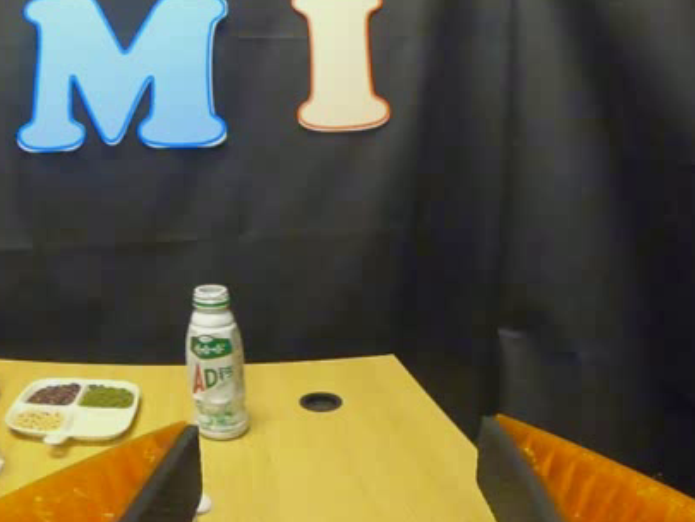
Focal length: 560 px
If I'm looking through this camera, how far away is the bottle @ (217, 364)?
Approximately 22.7 in.
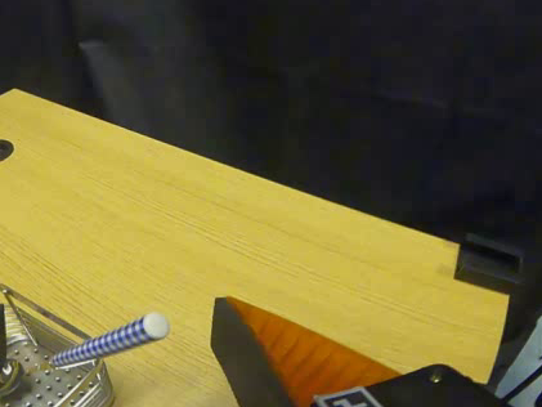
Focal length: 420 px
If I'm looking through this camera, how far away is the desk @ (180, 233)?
Approximately 16.1 in.
